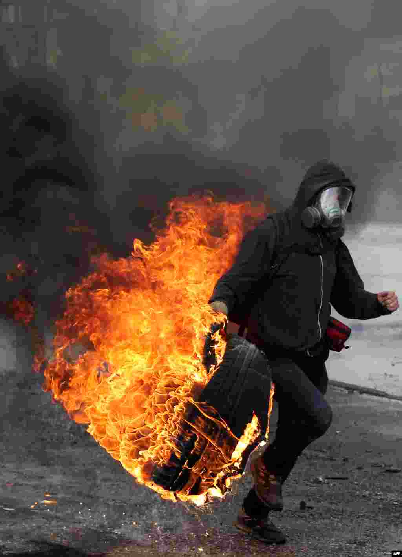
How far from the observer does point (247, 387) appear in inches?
267

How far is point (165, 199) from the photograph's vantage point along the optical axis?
51.5ft

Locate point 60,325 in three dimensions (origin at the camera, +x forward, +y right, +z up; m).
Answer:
(14.38, -1.26, -0.42)

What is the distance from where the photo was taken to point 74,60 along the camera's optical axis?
1675 centimetres

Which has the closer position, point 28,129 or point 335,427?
point 335,427

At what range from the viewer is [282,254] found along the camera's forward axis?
739cm

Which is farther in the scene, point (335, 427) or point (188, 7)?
point (188, 7)

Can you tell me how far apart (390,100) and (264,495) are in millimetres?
10575

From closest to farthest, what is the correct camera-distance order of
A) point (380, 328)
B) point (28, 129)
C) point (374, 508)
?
point (374, 508)
point (28, 129)
point (380, 328)

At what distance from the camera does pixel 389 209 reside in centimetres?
1880

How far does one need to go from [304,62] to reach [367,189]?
1628 mm

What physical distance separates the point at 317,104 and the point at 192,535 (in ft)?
34.5

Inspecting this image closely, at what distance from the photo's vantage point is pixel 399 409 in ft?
45.1

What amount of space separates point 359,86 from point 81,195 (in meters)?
3.55

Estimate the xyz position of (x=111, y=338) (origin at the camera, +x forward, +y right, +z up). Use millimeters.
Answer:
(7523, -422, -282)

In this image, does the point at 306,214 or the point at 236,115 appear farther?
the point at 236,115

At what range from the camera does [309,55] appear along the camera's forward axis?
17.5m

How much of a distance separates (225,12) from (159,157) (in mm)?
1788

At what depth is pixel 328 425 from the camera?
291 inches

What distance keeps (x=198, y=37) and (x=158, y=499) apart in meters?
8.75

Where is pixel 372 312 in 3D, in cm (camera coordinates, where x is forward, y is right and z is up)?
(796, 85, -17)

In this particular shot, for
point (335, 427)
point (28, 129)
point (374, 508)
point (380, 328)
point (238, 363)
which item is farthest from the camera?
point (380, 328)

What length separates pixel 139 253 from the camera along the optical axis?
9578 millimetres
